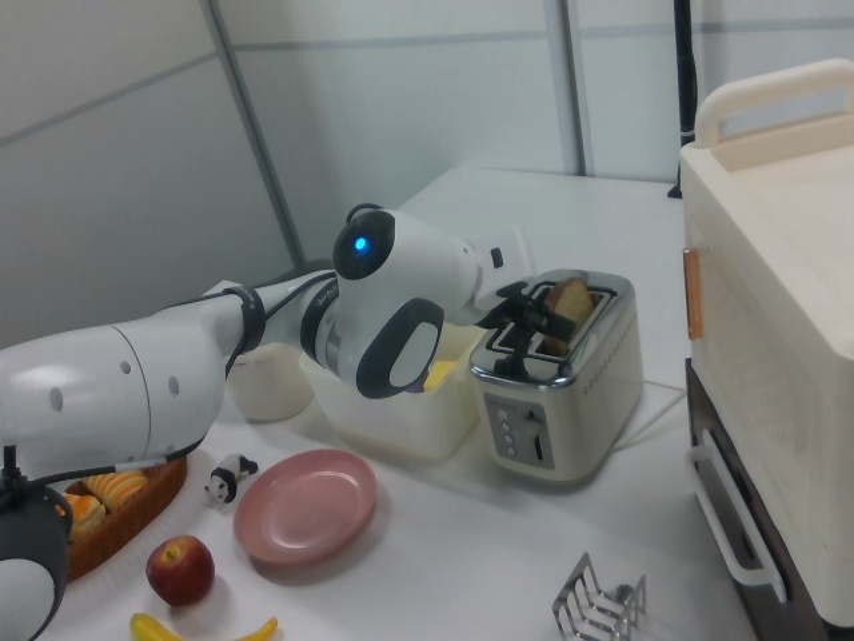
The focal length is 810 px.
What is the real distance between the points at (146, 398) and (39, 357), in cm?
7.7
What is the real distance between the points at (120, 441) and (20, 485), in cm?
7.7
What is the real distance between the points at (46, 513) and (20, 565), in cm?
3.9
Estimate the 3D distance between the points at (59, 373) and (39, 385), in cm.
1.5
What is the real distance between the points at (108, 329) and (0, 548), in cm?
17.6
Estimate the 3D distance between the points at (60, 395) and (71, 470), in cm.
5.7
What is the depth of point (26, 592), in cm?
50.2
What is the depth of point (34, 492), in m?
0.530
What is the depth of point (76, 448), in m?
0.565
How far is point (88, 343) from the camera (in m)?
0.586
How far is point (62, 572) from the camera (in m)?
0.533
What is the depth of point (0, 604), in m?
0.490
